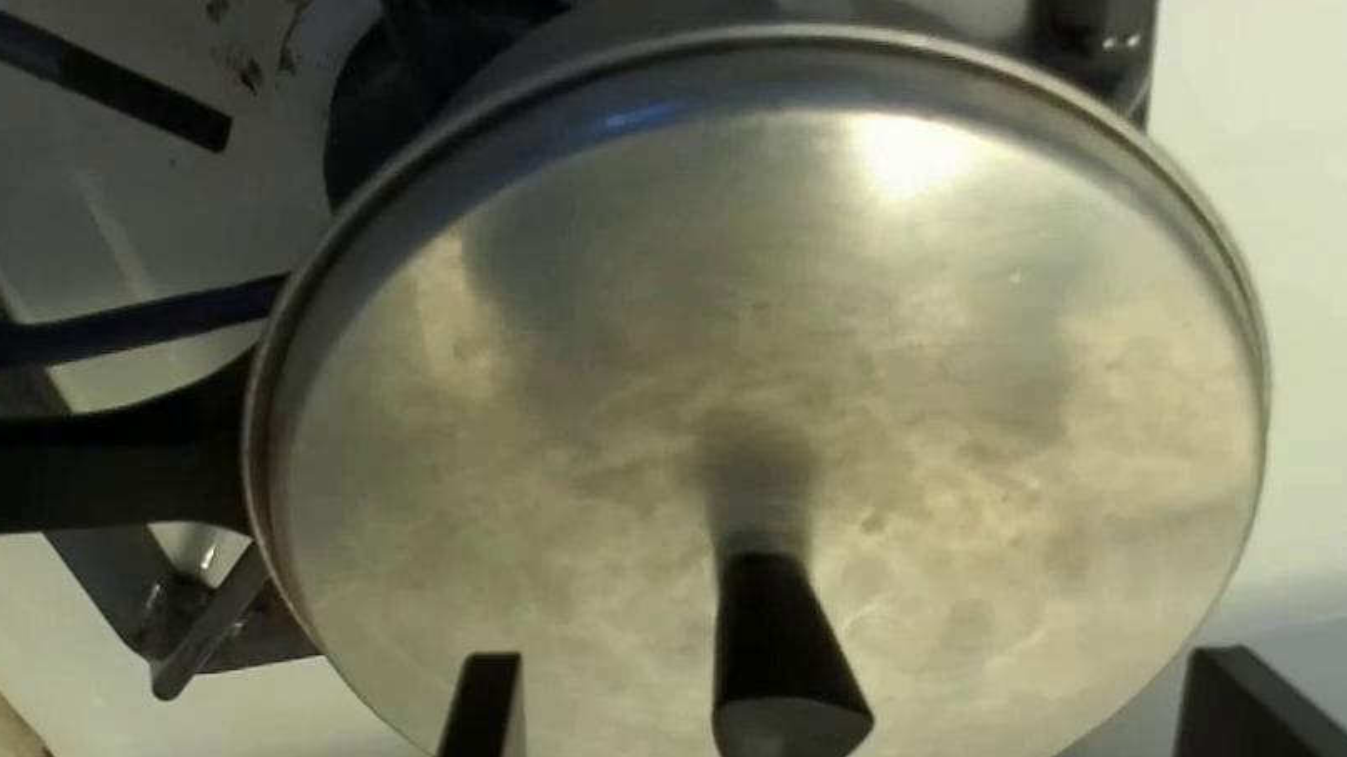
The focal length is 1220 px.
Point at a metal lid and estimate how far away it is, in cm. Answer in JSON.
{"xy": [789, 289], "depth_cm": 16.1}
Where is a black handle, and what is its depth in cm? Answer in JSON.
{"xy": [789, 706], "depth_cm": 16.5}
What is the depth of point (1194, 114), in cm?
24.9
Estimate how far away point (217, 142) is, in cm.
22.0
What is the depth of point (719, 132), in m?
0.148
